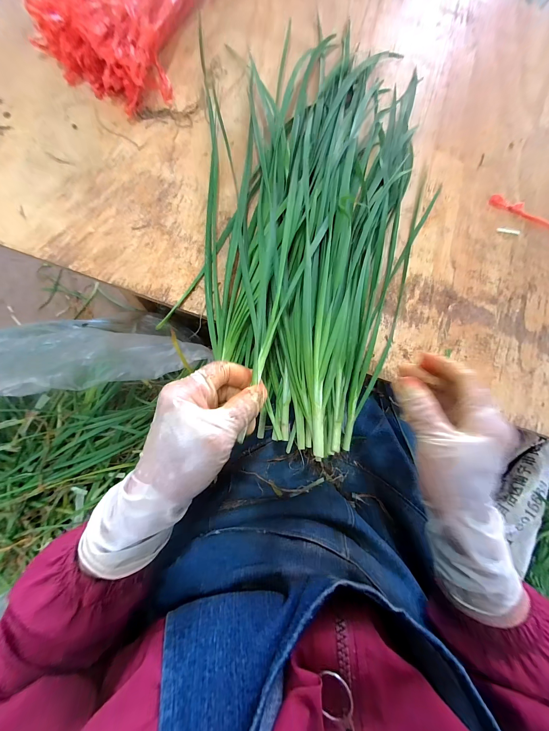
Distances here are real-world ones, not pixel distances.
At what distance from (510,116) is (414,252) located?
25.5 cm

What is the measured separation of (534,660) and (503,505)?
32.5cm

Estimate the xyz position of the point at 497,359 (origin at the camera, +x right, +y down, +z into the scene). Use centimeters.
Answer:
(26.5, -0.7, 30.9)

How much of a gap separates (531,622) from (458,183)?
0.448 metres

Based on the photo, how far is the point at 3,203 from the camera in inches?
10.11

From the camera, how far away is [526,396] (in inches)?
12.07

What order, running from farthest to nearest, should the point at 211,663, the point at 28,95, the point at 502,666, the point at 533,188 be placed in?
the point at 533,188
the point at 28,95
the point at 502,666
the point at 211,663

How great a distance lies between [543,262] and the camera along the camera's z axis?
1.087 ft

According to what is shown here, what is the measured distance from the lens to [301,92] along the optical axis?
0.297 m

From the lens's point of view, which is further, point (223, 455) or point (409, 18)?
point (409, 18)

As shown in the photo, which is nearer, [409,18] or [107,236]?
[107,236]

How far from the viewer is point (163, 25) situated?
270 mm

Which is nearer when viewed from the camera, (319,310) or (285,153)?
(319,310)

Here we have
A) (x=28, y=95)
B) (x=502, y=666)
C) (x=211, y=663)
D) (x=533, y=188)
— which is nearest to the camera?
(x=211, y=663)

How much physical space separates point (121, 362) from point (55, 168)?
0.710 feet

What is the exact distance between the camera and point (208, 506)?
0.293 metres

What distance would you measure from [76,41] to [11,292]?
2.432 feet

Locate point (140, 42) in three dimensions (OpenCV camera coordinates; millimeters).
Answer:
(-131, -317, 256)

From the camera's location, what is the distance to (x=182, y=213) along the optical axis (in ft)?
0.911

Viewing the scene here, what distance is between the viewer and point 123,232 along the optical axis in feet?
0.876

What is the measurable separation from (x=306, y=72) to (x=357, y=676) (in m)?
0.535

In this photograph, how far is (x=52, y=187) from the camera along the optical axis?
0.264 metres

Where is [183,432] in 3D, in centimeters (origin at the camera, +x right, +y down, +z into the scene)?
(-5.5, 4.0, 15.7)
